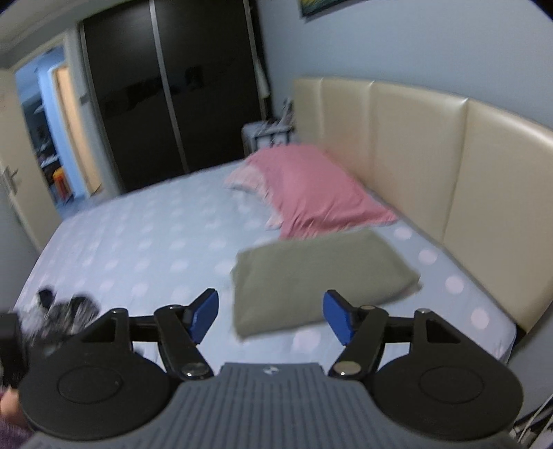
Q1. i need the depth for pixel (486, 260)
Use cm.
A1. About 58.3 centimeters

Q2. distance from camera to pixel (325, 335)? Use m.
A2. About 0.637 meters

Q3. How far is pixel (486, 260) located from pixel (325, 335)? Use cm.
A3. About 54.7 centimeters

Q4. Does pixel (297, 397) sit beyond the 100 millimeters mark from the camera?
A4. No

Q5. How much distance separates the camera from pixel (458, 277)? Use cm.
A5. About 68.3 centimeters

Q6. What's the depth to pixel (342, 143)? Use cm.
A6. About 126.8 centimeters

